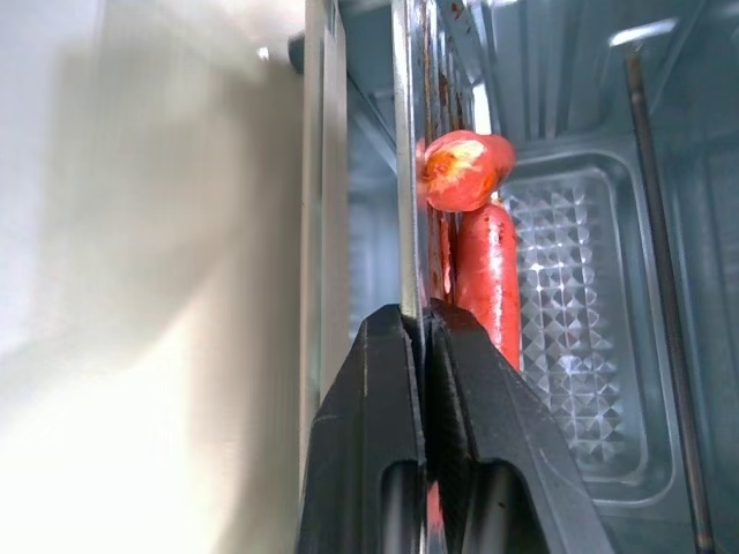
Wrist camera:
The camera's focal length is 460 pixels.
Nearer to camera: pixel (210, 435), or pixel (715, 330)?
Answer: That would be pixel (210, 435).
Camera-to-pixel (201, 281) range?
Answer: That's 18.3 cm.
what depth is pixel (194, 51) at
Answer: About 19.9 cm.
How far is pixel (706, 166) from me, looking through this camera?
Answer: Estimated at 21.0 cm.
